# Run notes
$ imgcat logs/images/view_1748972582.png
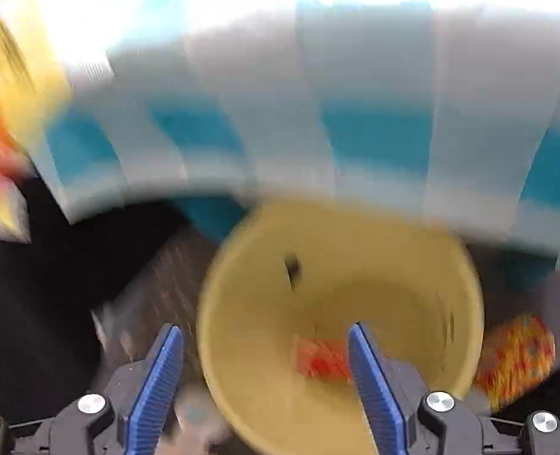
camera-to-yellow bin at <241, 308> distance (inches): 12
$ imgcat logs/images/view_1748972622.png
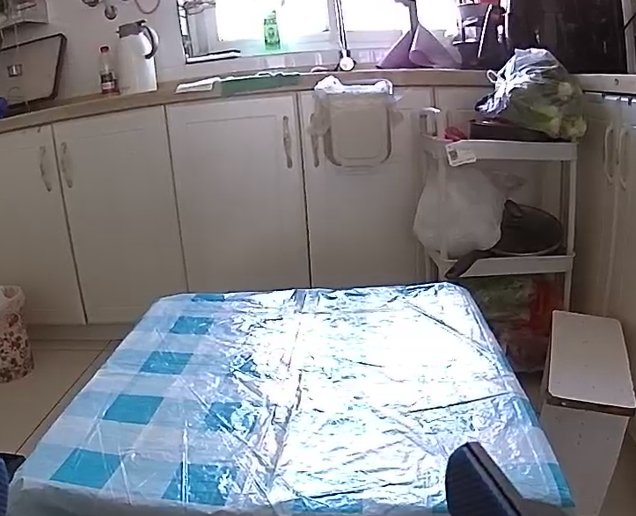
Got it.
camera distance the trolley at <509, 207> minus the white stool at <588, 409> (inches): 20
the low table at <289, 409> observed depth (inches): 22
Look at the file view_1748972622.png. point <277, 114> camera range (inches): 57
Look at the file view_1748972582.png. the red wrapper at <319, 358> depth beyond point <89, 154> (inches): 8
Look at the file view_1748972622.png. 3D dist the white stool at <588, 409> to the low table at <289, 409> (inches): 23
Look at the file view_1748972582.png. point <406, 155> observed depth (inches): 5
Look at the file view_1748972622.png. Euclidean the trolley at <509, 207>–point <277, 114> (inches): 26
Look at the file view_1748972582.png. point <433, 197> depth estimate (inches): 6
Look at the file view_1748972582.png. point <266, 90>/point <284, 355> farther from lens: point <284, 355>
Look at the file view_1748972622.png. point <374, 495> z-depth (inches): 16
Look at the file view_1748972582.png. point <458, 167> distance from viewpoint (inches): 5
